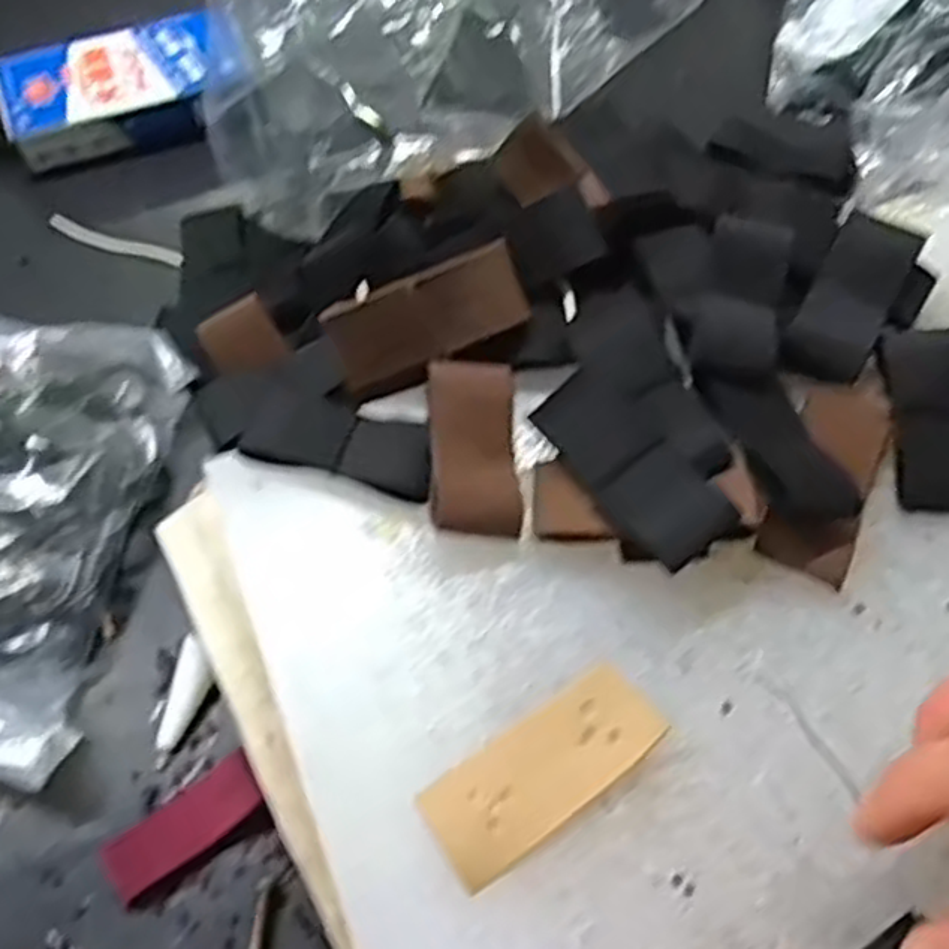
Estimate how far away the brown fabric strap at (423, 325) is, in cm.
29.1
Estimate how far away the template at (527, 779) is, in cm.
24.6
